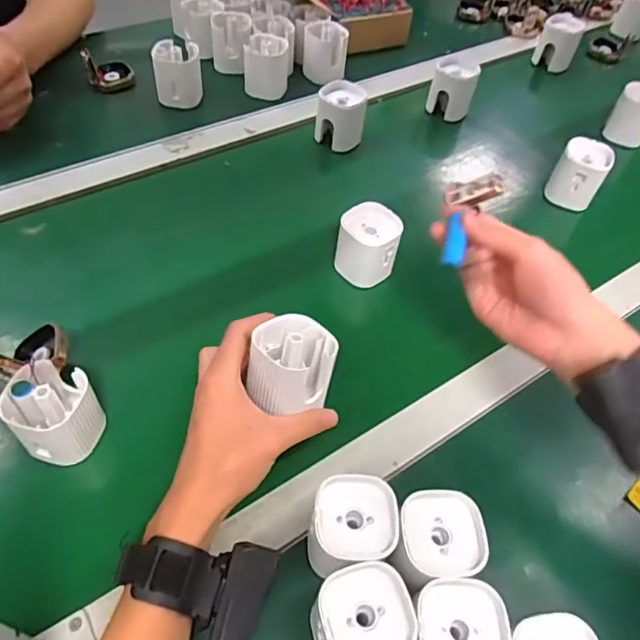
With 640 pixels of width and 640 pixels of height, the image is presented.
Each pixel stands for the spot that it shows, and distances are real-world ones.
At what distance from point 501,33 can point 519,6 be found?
4.9 centimetres

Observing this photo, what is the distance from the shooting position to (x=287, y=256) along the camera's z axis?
714mm

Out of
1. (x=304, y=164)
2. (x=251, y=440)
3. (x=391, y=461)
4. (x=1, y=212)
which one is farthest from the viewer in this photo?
(x=304, y=164)

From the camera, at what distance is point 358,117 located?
69.6cm

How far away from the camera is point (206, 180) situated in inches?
26.91

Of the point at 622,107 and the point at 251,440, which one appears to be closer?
the point at 251,440

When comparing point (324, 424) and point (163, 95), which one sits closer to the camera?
point (324, 424)

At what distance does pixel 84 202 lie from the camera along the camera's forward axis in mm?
640

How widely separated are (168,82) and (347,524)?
0.597 meters

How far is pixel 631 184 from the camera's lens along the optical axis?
86.4 cm

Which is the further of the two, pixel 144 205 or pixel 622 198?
pixel 622 198

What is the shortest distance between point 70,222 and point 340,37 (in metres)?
0.449

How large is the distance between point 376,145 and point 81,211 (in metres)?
0.388

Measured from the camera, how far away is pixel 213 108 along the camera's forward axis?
2.517 feet

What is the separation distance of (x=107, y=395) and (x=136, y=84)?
1.420 feet

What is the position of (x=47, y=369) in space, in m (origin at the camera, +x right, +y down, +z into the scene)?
(-0.205, 0.037, 0.412)

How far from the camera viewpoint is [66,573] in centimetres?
39.5

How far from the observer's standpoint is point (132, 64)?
2.507ft

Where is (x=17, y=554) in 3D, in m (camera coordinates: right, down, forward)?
(-0.216, 0.167, 0.390)

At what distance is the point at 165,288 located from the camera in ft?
2.190

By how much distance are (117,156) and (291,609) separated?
53.4cm

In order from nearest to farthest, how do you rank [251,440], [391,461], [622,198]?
1. [251,440]
2. [391,461]
3. [622,198]

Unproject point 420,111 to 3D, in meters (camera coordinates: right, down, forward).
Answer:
(0.143, -0.296, 0.777)
